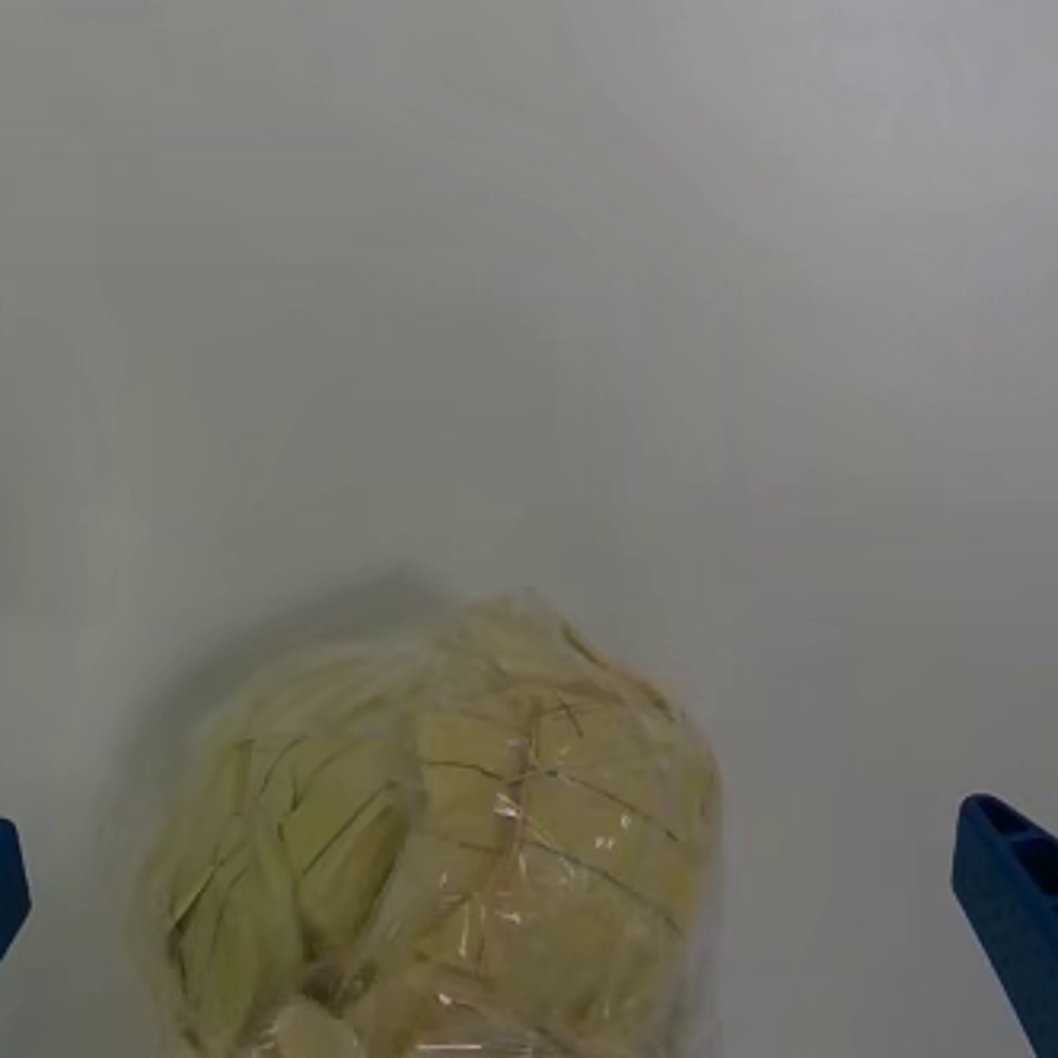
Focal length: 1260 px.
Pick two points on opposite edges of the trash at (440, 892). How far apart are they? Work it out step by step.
Physical size ≈ 6.4 cm
Edges: (161, 986), (717, 801)
Size in the image = √((717 - 161)² + (986 - 801)²) = 586 px
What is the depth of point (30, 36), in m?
0.18
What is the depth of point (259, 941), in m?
0.12
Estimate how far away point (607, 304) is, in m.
0.20
